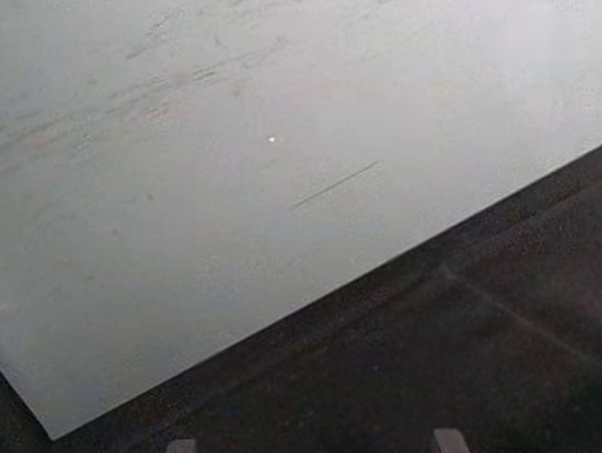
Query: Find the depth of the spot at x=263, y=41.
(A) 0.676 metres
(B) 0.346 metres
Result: A
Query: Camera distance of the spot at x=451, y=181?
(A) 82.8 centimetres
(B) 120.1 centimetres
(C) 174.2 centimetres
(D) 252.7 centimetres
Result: A
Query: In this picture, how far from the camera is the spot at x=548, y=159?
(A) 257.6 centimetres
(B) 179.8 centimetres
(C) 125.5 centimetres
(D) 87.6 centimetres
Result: D
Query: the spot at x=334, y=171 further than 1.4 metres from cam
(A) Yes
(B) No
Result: B
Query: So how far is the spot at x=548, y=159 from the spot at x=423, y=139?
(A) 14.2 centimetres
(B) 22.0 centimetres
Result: B
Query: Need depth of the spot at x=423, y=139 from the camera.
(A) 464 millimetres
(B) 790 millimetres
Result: B
